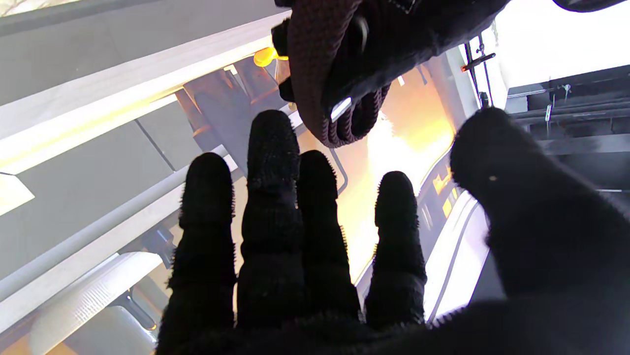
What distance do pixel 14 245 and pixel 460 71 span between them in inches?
48.57

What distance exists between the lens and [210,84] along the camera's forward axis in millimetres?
427

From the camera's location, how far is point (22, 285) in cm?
28.7

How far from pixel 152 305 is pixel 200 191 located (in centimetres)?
36.3

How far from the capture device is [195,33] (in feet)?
1.37

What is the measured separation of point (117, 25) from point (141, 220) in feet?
0.86

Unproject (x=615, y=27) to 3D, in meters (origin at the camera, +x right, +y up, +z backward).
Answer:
(2.960, 1.470, -2.555)

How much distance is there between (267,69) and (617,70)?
4932 millimetres

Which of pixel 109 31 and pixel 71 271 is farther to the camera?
pixel 109 31

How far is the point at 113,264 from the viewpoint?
337mm

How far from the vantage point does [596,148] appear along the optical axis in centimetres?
302.4

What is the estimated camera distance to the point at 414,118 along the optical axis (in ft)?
2.62

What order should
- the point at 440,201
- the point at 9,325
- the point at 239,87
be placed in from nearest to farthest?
the point at 9,325, the point at 239,87, the point at 440,201

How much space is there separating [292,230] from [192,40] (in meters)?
0.44

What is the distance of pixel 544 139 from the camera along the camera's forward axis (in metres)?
3.60

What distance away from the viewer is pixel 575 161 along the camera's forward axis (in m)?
3.12

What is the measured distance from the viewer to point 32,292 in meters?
0.29

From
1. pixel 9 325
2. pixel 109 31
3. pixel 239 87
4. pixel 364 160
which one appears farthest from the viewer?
pixel 364 160

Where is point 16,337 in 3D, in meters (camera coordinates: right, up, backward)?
(-0.322, -0.172, -0.281)

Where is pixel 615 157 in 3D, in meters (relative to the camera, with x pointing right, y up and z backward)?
(3.251, 0.221, -2.839)

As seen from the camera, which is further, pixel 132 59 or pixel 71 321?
pixel 132 59

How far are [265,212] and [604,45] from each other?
14.137 feet

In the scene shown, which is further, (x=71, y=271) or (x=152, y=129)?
(x=152, y=129)
